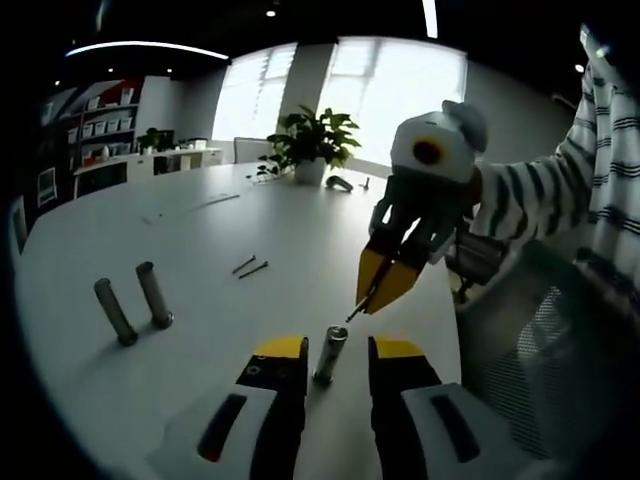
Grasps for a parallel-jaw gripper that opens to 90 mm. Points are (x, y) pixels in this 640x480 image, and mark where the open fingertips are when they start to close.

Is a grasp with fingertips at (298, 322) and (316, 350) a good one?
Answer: No

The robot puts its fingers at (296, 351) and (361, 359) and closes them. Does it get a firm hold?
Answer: Yes

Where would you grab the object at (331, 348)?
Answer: [[309, 359], [348, 361]]

